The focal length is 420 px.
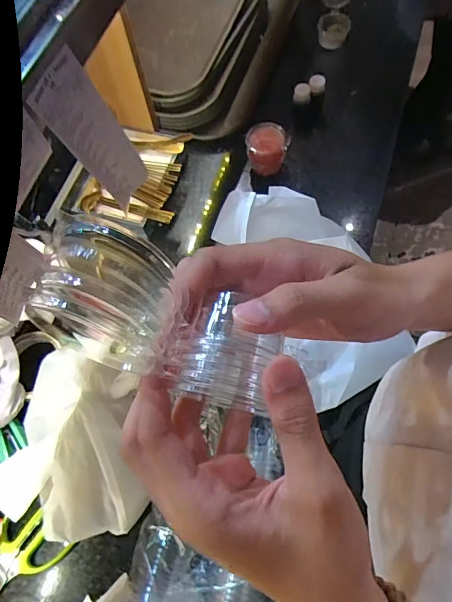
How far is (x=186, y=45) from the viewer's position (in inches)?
26.59

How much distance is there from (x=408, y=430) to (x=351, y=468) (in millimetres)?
133

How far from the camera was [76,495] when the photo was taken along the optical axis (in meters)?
0.429

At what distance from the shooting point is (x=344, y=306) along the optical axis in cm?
19.9

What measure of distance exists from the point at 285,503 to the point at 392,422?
0.155m

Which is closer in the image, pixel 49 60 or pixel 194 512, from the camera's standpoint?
pixel 194 512

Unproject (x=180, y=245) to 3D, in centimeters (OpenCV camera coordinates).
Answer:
(-6.7, -8.2, 62.0)

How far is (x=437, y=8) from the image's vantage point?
43.08 inches

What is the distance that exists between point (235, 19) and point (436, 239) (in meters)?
1.056

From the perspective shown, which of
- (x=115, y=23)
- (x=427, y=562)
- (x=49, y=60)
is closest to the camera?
(x=427, y=562)

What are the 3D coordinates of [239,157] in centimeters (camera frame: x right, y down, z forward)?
(2.2, -23.3, 68.1)

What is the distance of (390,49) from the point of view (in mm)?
1207

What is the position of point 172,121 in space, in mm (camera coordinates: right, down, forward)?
(-84, -283, 664)

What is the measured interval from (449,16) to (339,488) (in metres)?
1.392

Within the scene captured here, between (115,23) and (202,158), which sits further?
(202,158)

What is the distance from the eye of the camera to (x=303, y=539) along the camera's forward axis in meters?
0.183

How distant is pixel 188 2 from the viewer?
0.684 meters

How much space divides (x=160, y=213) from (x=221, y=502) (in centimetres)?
46.9

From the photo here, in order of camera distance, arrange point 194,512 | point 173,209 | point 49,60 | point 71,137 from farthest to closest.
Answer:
point 173,209, point 71,137, point 49,60, point 194,512

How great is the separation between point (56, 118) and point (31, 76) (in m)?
0.040

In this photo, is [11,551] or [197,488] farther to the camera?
[11,551]

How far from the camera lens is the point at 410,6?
1073mm

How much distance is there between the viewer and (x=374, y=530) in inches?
11.40
